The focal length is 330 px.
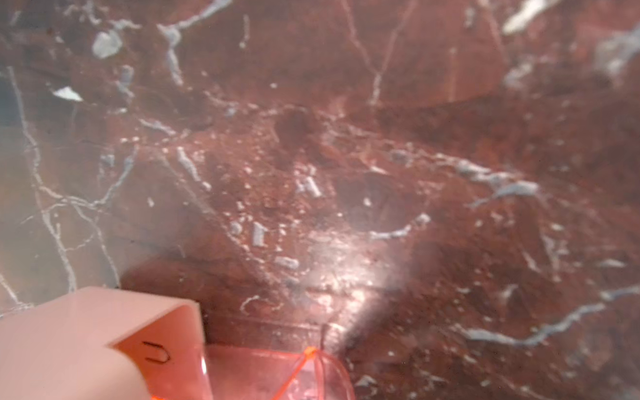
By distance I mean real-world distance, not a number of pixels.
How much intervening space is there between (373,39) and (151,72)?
7.0cm

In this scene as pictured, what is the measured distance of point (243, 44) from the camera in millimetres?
92

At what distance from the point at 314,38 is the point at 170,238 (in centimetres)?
7.9

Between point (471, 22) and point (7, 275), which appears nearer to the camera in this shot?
point (471, 22)

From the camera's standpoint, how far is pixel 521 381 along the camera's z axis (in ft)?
0.250

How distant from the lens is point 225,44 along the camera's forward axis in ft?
0.309

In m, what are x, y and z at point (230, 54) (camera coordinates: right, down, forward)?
(-0.024, -0.036, 0.094)

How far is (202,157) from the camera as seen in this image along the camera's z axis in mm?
105

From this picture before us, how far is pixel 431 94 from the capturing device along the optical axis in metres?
0.075

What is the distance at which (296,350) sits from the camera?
0.104 metres

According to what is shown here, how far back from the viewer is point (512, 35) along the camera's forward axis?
67mm

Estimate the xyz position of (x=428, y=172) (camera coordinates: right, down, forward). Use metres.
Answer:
(0.026, -0.006, 0.078)

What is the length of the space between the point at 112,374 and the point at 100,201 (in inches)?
2.80

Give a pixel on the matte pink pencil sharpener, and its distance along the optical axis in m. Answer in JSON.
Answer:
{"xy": [26, 399], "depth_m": 0.072}

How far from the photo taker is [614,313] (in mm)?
66

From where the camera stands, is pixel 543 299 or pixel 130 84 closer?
pixel 543 299

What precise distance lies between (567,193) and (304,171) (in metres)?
0.061

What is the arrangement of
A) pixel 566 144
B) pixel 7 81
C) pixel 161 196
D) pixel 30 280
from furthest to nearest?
1. pixel 30 280
2. pixel 7 81
3. pixel 161 196
4. pixel 566 144
